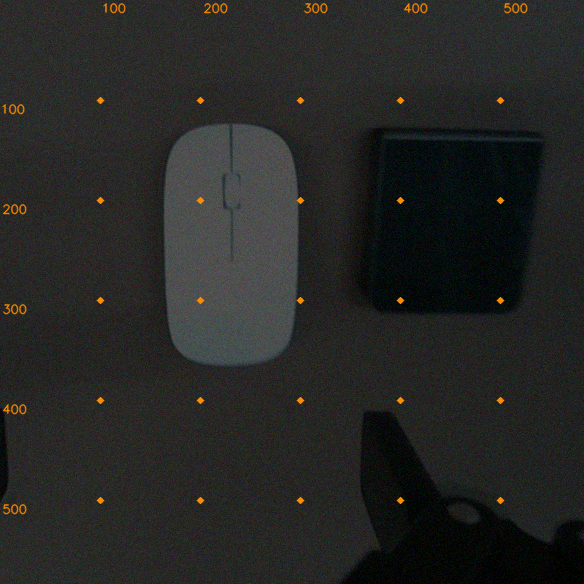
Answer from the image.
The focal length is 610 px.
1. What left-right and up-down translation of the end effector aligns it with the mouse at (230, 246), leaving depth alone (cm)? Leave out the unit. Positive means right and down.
[+1.4, -4.1]
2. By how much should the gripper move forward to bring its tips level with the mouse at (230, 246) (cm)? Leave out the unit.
9.6
